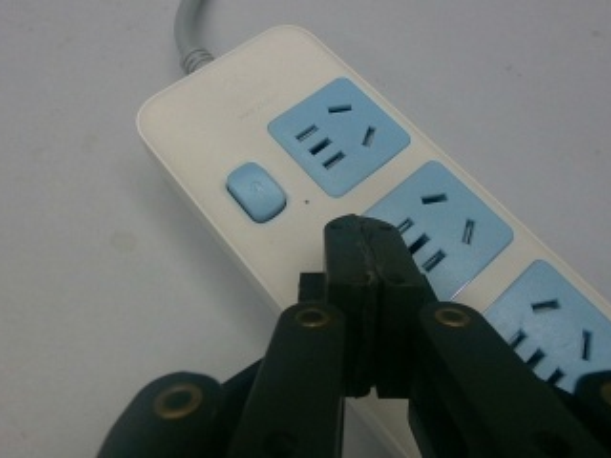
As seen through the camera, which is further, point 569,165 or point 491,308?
point 569,165

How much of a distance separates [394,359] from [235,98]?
0.320 ft

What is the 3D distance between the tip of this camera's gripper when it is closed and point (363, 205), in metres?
0.02

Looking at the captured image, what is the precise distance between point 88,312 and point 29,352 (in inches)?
0.79

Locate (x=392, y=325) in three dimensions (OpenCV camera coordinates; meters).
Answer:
(0.016, 0.017, 0.074)

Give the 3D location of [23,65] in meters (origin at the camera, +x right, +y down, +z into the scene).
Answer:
(-0.118, -0.069, 0.177)

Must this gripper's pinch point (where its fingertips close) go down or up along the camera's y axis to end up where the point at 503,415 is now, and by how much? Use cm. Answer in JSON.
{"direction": "down", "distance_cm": 1.7}

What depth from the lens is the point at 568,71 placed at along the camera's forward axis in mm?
181

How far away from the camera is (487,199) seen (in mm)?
123

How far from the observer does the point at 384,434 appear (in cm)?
8.5

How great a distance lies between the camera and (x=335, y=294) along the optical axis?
7.6 cm

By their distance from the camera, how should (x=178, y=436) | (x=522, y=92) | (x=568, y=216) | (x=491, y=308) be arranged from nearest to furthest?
(x=178, y=436), (x=491, y=308), (x=568, y=216), (x=522, y=92)

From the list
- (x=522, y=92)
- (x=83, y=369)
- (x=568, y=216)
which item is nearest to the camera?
(x=83, y=369)

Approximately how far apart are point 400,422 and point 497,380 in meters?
0.04

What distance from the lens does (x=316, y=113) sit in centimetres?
13.3

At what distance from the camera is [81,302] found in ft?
0.46

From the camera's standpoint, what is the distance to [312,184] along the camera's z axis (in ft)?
0.41

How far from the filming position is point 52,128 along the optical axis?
0.541 feet

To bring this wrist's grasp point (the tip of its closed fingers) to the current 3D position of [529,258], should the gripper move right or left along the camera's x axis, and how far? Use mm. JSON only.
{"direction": "right", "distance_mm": 51}

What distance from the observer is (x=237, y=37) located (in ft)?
0.60

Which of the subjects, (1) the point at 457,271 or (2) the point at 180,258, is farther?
(2) the point at 180,258

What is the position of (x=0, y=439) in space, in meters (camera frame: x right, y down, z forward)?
(-0.088, 0.061, 0.123)

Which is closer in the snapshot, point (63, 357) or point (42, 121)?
point (63, 357)

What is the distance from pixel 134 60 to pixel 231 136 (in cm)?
8.3

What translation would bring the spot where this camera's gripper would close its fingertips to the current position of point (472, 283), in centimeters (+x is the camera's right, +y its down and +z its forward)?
(3.3, 0.9, 0.0)

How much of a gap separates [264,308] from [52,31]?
0.511 ft

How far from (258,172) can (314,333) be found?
0.07 m
